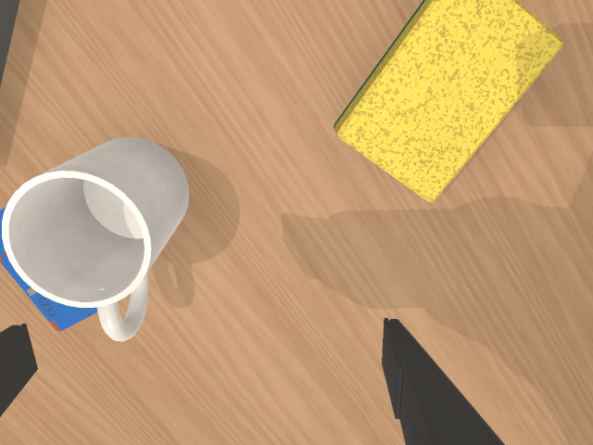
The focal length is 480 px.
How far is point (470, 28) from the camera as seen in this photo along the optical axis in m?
0.238

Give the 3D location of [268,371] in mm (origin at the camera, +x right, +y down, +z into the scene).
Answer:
(-20, 104, 337)

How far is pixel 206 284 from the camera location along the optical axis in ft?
1.032

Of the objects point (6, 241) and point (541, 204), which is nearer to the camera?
point (6, 241)

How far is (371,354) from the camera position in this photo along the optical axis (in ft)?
1.094

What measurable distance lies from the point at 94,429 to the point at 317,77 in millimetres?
293

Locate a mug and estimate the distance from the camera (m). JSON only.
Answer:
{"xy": [96, 229], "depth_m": 0.288}

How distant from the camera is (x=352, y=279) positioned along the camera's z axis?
31.4 cm

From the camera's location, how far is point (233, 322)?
324mm

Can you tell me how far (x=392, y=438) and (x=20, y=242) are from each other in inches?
11.13

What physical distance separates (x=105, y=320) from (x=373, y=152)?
0.529ft

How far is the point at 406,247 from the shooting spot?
307mm

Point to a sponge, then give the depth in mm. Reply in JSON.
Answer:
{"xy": [446, 88], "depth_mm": 247}

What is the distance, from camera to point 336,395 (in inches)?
13.57

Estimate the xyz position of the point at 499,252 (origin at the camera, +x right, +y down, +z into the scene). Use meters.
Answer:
(0.130, 0.019, 0.309)

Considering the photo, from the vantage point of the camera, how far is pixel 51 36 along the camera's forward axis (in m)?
0.264

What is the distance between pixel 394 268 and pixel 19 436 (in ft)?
0.974

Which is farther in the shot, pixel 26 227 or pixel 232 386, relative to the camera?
pixel 232 386
